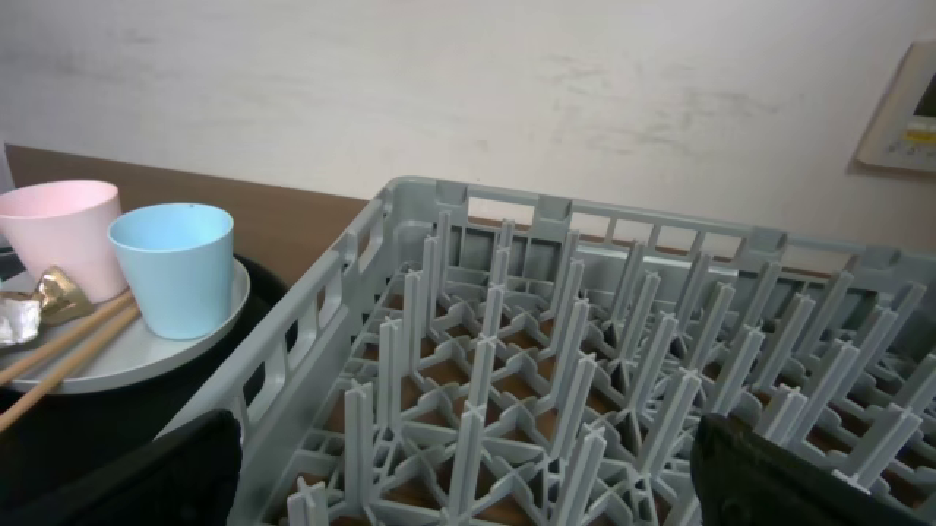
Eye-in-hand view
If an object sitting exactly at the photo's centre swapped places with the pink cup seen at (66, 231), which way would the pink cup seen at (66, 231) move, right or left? Right.
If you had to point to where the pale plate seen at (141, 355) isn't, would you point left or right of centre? Right.
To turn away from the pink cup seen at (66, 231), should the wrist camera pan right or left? Right.
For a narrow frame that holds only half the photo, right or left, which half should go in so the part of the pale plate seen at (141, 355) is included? Left.
